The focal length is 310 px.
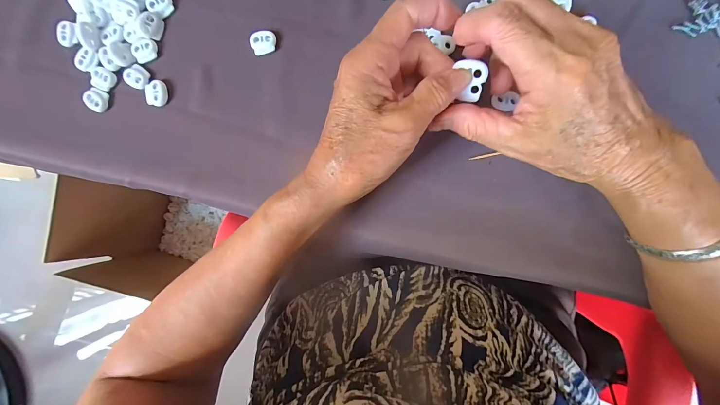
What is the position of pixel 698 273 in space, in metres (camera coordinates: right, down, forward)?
(0.205, 0.043, 0.189)

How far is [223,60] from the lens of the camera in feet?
0.894

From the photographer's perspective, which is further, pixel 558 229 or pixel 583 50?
pixel 558 229

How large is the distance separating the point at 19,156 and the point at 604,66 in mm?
476

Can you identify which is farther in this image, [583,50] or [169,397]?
[169,397]

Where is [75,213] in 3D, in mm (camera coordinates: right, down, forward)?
(-519, 20, 566)

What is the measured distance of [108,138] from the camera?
28.4 cm

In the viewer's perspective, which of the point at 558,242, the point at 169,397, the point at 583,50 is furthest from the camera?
the point at 558,242

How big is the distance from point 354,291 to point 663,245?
0.223 m

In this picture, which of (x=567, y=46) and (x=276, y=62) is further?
(x=276, y=62)

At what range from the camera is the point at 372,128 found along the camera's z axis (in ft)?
0.579

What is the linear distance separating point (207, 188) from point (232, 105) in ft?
0.253

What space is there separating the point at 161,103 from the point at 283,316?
0.226m

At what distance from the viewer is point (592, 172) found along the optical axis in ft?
0.598

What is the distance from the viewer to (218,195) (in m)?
0.278

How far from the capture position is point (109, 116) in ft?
0.931

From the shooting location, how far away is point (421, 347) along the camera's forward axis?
235mm

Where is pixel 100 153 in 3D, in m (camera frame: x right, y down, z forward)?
(-0.239, -0.045, 0.286)

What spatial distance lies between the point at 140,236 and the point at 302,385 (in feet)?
2.193

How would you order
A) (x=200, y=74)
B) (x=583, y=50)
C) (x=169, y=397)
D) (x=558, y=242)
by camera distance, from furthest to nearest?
(x=200, y=74), (x=558, y=242), (x=169, y=397), (x=583, y=50)

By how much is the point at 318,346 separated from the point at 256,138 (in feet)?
0.614

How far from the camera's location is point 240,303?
0.727 feet

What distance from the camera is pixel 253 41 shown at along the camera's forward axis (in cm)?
26.6
